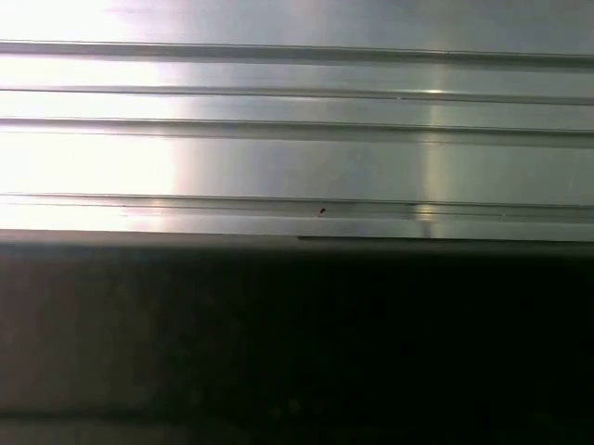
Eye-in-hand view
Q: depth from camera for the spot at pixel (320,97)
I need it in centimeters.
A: 18.7 cm
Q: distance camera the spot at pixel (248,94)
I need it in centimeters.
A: 18.6 cm
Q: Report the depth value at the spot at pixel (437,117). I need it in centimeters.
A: 18.9 cm
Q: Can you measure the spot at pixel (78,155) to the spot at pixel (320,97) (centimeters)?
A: 12.9 cm
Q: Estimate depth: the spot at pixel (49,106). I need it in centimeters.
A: 18.6 cm
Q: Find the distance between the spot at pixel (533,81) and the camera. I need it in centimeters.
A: 18.3 cm
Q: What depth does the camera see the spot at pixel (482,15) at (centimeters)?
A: 17.9 cm
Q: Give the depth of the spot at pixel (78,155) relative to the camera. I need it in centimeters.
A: 18.9 cm
